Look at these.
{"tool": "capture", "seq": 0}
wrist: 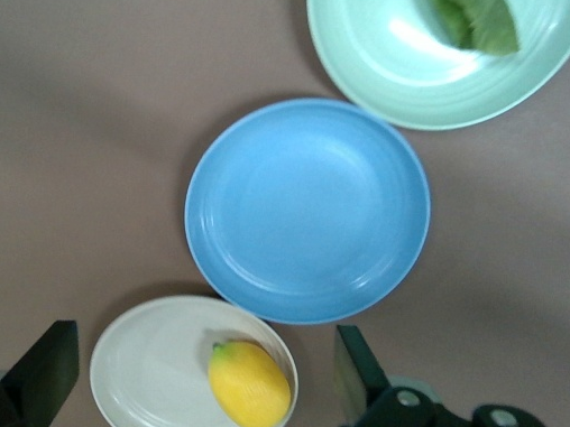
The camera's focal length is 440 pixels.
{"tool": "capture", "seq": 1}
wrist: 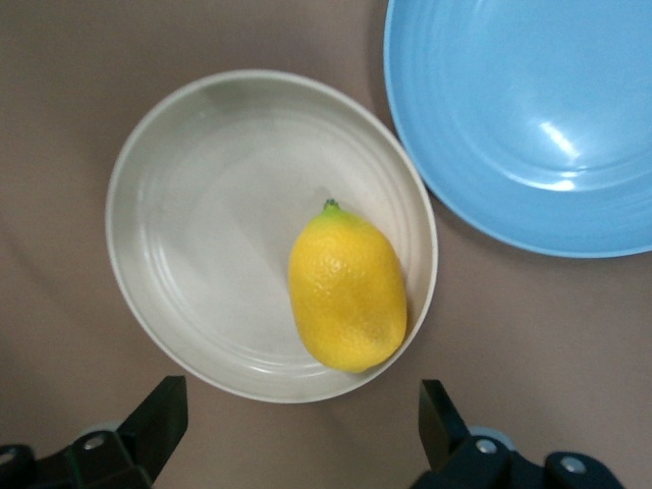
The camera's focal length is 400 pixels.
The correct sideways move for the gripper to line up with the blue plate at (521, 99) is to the right.
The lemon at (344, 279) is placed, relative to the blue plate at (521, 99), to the left in this shot.
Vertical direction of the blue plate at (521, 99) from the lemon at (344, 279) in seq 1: up
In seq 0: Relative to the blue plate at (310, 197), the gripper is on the left.
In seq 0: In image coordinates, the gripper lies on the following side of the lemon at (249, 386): left.
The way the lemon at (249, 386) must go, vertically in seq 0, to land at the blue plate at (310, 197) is up.
